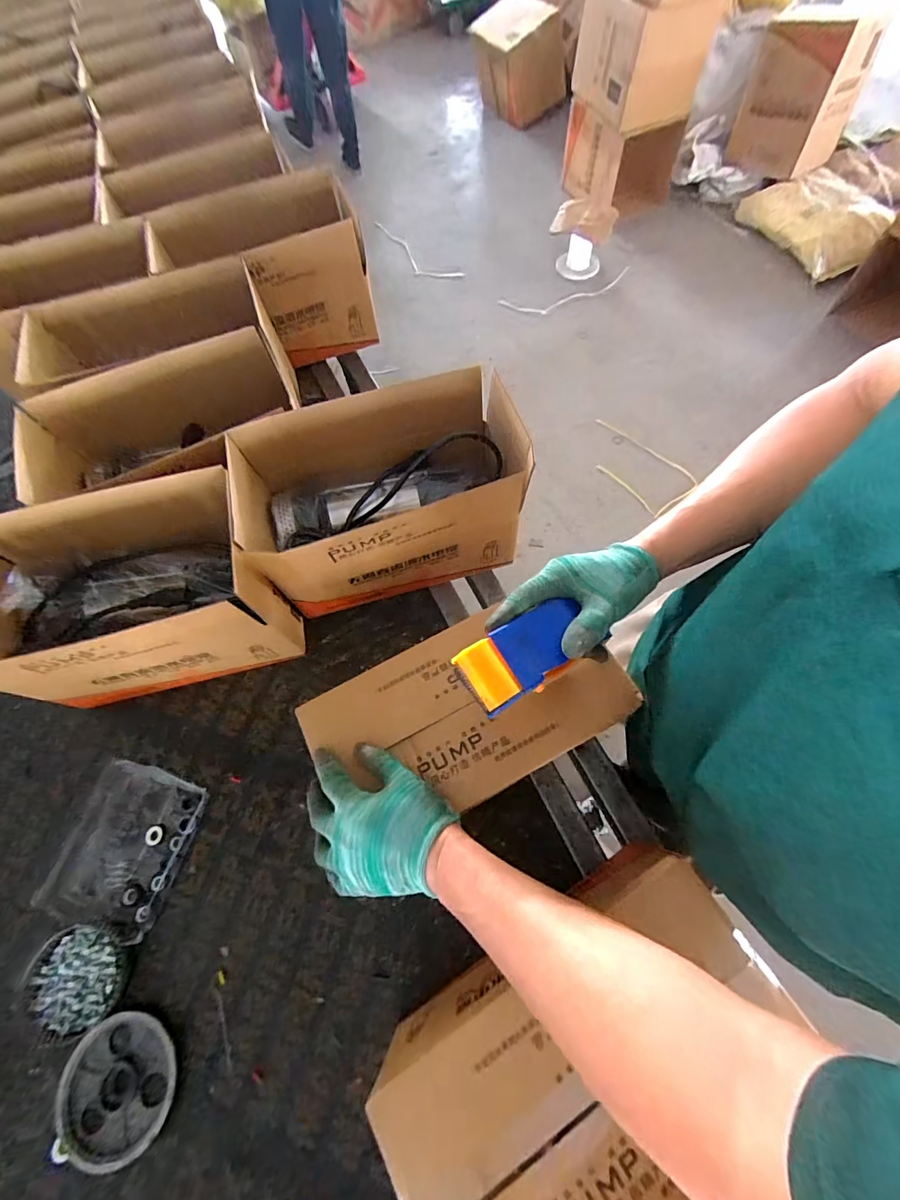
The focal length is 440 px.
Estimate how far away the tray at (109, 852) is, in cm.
54.0
